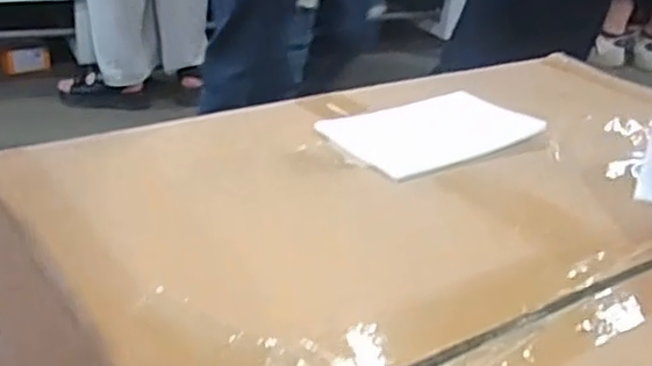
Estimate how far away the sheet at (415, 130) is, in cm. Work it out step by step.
Opposite edges: (314, 127), (545, 123)
Real size ≈ 15.6 cm
Size in the image = √((545 - 314)² + (127 - 123)²) = 231 px
Focal length ≈ 730 px
Depth = focal length × real size / size in the image = 730 × 15.6 / 231 = 49.3 cm
